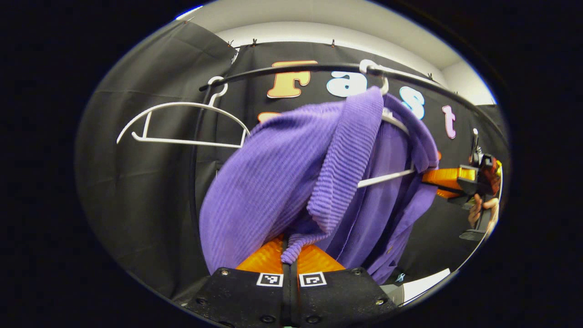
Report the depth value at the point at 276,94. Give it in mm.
679 mm from the camera.
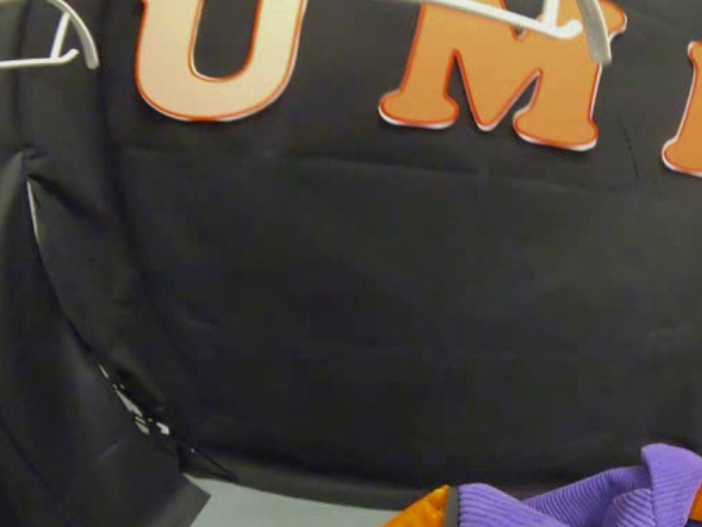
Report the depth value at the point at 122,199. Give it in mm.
772 mm from the camera.
